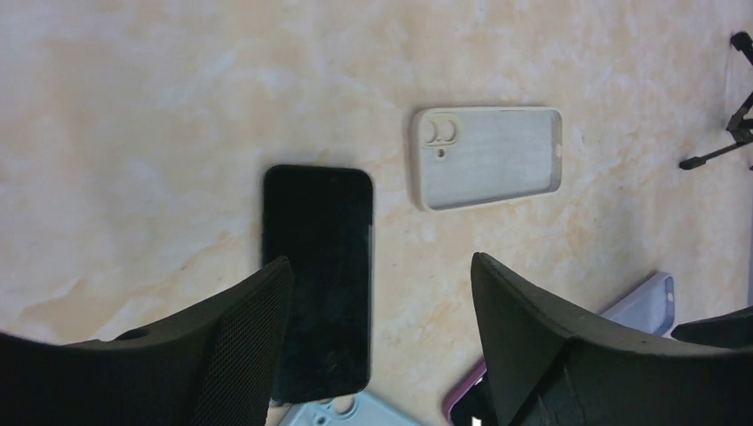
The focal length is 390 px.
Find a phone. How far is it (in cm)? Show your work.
Pixel: (317, 215)
Opposite edges: (317, 167), (317, 399)
Apparent size = 399 - 167 = 232 px
Physical size ≈ 14.7 cm
Depth = focal length · physical size / apparent size = 390 · 14.7 / 232 = 24.7 cm
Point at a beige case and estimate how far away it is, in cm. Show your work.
Pixel: (485, 148)
Opposite edges: (486, 107), (486, 203)
Apparent size = 203 - 107 = 96 px
Physical size ≈ 7.7 cm
Depth = focal length · physical size / apparent size = 390 · 7.7 / 96 = 31.3 cm
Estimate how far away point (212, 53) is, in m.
0.212
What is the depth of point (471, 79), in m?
0.296
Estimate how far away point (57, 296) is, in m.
0.190
